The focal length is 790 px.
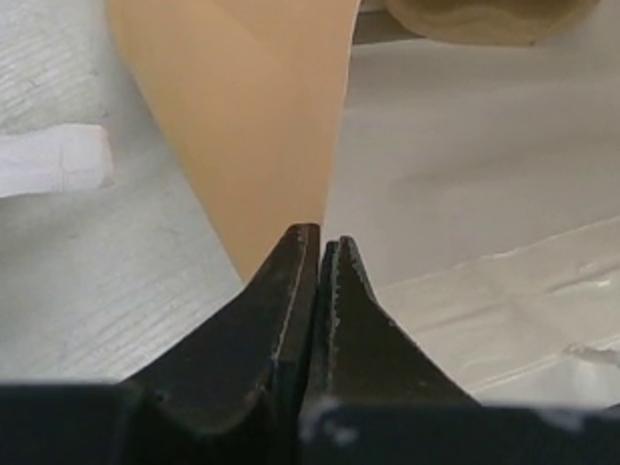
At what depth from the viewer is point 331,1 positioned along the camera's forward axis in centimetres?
12.7

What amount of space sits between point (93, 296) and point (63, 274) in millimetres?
16

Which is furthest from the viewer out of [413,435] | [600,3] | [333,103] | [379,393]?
[600,3]

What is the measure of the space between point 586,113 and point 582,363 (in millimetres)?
141

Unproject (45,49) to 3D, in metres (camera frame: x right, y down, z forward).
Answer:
(-0.116, -0.081, 0.347)

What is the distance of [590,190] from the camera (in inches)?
11.96

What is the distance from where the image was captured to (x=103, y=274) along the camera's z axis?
14.25 inches

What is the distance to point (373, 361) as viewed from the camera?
8.6 cm

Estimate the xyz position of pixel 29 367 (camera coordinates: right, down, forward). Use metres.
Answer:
(-0.121, 0.057, 0.354)

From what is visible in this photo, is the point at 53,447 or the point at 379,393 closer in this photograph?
the point at 53,447

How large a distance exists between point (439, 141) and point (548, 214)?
0.062m

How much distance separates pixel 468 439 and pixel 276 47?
12.5 cm

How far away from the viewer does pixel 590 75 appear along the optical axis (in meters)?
0.343

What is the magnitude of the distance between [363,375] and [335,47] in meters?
0.063

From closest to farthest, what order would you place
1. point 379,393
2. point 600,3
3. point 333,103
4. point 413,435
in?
1. point 413,435
2. point 379,393
3. point 333,103
4. point 600,3

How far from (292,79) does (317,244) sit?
0.032m

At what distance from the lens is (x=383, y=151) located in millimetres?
333

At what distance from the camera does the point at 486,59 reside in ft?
1.183

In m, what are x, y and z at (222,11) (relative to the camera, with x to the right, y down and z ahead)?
(-0.019, -0.049, 0.174)

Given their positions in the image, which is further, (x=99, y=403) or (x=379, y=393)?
(x=379, y=393)

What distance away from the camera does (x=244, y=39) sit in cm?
16.4

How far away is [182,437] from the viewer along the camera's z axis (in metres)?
0.043

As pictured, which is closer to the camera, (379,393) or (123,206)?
(379,393)
